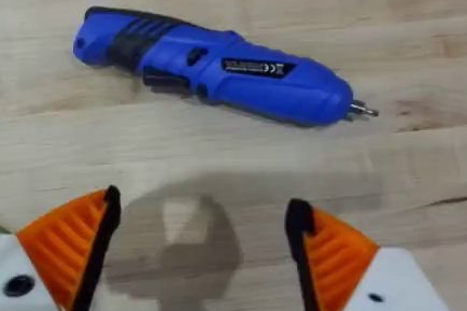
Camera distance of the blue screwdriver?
275 mm.
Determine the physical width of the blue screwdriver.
51 mm.
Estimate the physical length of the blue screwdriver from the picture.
204 mm.
